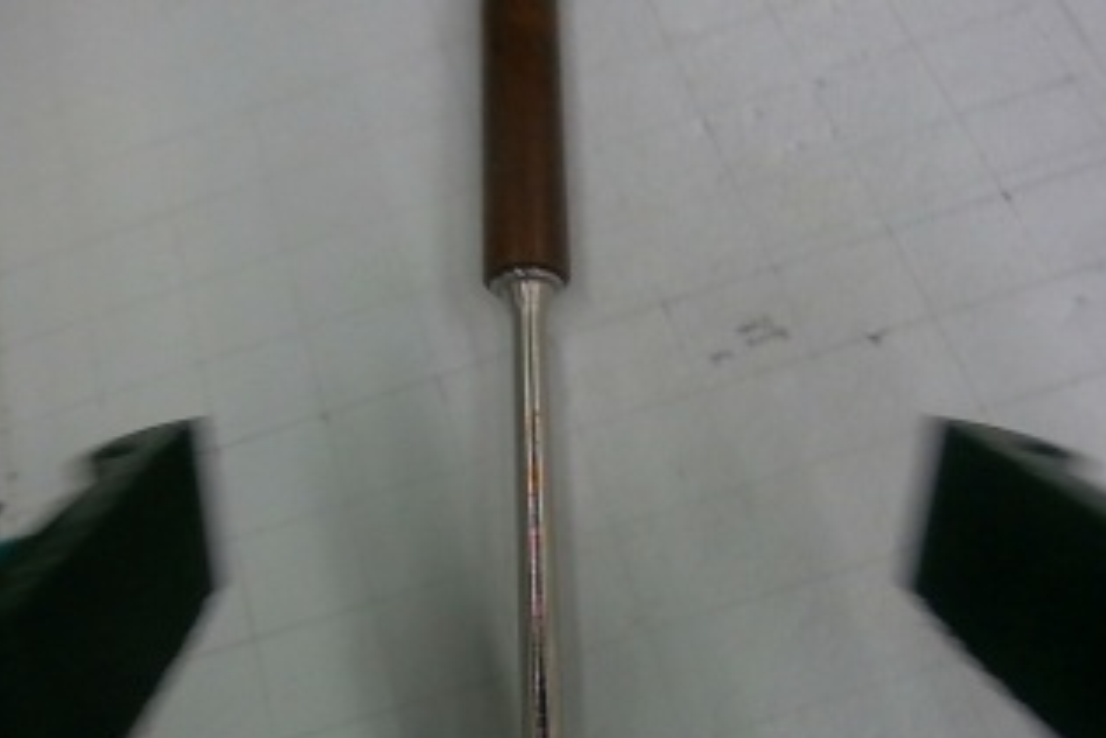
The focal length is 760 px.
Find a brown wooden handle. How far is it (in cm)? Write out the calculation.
Location: (523, 54)
Endpoints: (488, 141), (561, 141)
Size in the image = 561 − 488 = 73 px
Real size ≈ 1.5 cm
Depth = focal length × real size / size in the image = 760 × 1.5 / 73 = 15.6 cm
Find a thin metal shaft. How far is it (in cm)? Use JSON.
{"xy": [526, 288], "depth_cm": 15.0}
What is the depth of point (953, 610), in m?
0.08
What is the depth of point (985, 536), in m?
0.08
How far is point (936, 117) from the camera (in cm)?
15.3
